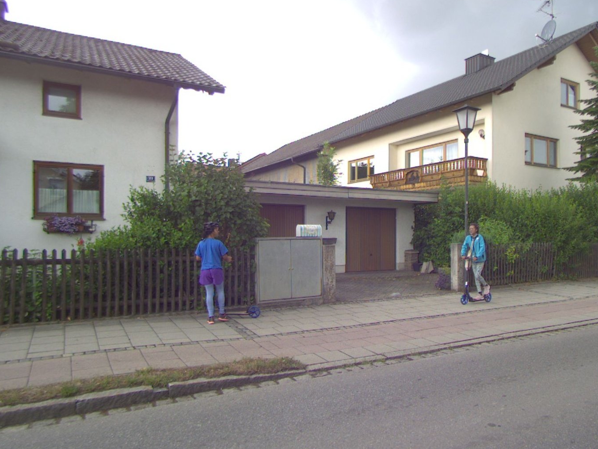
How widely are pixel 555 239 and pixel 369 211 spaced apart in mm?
6297

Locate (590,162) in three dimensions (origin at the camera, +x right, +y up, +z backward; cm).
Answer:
(1157, 235, -1692)

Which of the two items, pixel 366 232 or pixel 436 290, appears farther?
pixel 366 232

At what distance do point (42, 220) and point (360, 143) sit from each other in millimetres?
18407

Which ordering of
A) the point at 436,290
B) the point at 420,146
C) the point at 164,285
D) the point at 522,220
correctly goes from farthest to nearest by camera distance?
the point at 420,146 → the point at 522,220 → the point at 436,290 → the point at 164,285

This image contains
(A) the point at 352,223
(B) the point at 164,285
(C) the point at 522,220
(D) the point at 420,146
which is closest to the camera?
(B) the point at 164,285

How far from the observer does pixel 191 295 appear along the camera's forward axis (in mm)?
7288

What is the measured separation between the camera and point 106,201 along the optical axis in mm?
10682

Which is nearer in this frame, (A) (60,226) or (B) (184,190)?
(B) (184,190)

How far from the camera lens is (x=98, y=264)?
683 cm

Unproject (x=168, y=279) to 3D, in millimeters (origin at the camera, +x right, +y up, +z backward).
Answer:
(-2106, -856, -7084)

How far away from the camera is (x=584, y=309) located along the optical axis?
8012mm

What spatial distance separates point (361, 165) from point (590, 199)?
1564cm

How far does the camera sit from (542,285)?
35.1 feet

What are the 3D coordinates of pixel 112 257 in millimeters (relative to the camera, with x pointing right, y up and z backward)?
(-2801, -474, -6653)

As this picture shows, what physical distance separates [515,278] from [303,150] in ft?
64.4

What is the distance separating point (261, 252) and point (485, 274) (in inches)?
183

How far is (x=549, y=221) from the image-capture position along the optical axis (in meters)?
12.0

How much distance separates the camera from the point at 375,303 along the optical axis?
8233 mm

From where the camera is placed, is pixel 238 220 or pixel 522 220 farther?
pixel 522 220

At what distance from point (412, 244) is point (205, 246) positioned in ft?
39.4

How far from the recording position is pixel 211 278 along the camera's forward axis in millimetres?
6649

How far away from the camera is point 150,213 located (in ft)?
24.5
